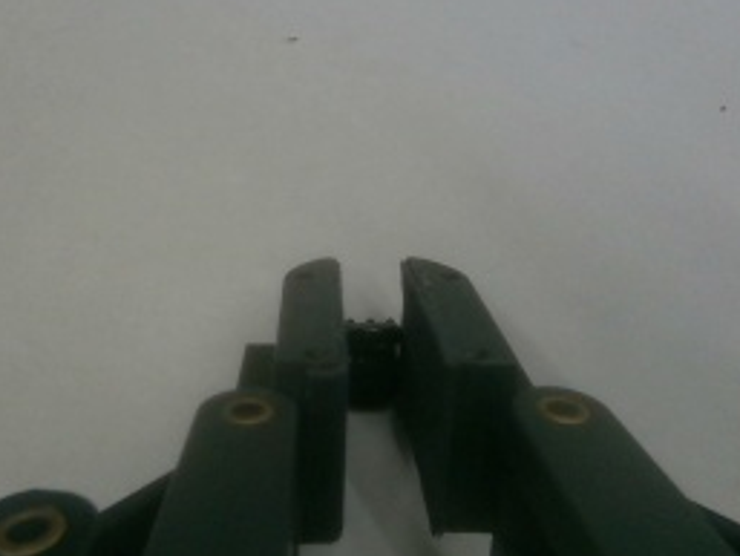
The nearer to the camera, of point <315, 203> and point <148, 27>, is point <315, 203>.
The depth of point <643, 378> is 11.9 centimetres.
Of point <154, 257> and point <462, 465>, the one with the larger depth is point <154, 257>.
